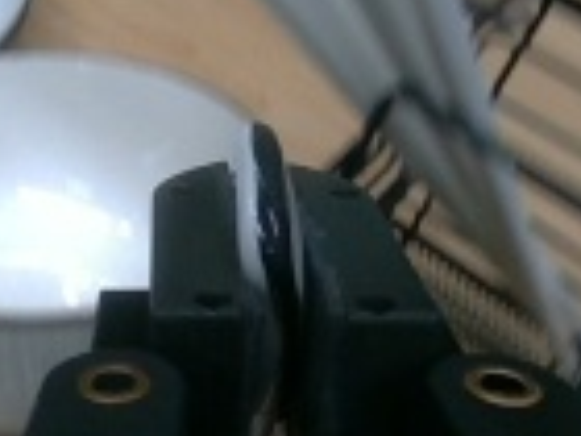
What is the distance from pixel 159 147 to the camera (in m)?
0.241

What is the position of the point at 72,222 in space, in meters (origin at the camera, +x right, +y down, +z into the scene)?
(-0.058, 0.001, 0.235)

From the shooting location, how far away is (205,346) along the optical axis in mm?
78

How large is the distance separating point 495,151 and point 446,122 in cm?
1.2

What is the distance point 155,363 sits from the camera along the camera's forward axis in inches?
2.90

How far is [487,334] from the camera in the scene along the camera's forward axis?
1.009ft

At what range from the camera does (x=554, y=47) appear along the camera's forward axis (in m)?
0.473

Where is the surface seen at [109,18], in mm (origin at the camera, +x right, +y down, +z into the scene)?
(-79, -87, 387)

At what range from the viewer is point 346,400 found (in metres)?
0.079

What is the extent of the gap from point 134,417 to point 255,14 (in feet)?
1.214

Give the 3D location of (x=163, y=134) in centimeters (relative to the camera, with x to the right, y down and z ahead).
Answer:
(-3.5, -2.2, 24.2)

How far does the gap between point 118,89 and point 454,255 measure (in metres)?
0.132

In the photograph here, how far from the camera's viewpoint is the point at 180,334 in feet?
0.253

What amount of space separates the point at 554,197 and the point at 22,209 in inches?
9.53

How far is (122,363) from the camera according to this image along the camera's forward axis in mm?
74

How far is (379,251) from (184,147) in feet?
0.504

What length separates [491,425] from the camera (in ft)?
0.227
